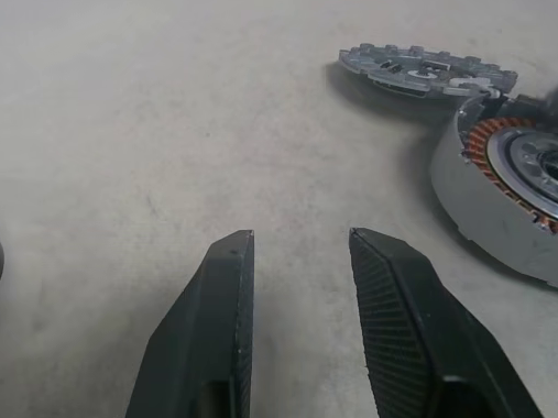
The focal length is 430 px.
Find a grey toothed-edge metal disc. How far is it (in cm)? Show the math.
Position in the image: (392, 70)
Edges: (339, 57), (509, 88)
Apparent size = sqrt((509 - 339)**2 + (88 - 57)**2) = 173 px
True size ~ 8.5 cm
Distance = focal length * true size / apparent size = 430 * 8.5 / 173 = 21.1 cm
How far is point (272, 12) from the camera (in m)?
0.29
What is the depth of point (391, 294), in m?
0.07
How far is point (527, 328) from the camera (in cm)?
14.3
